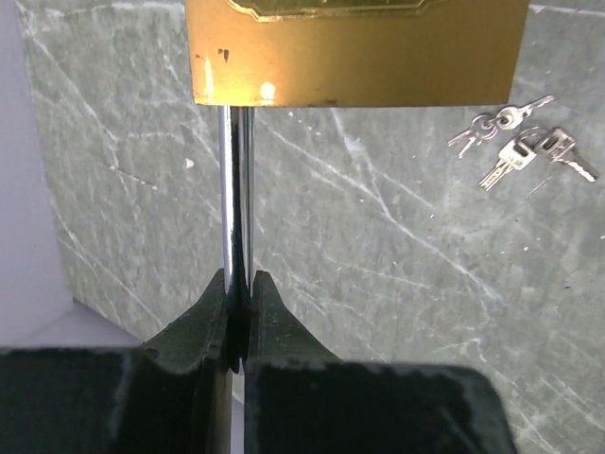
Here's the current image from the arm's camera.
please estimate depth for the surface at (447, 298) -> 35.5 cm.
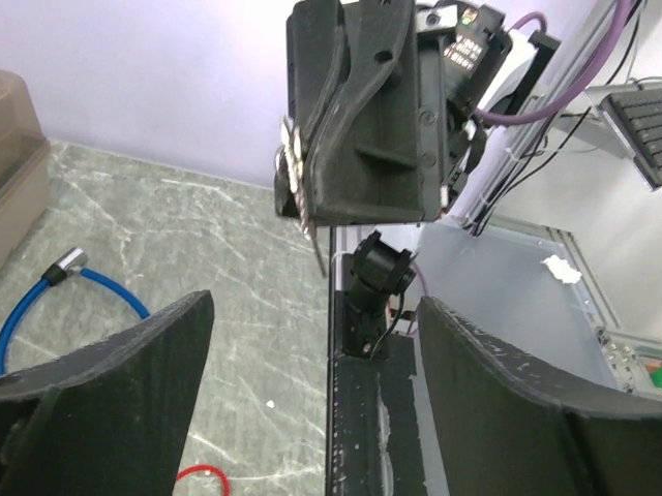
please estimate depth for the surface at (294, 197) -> 13.2 cm.
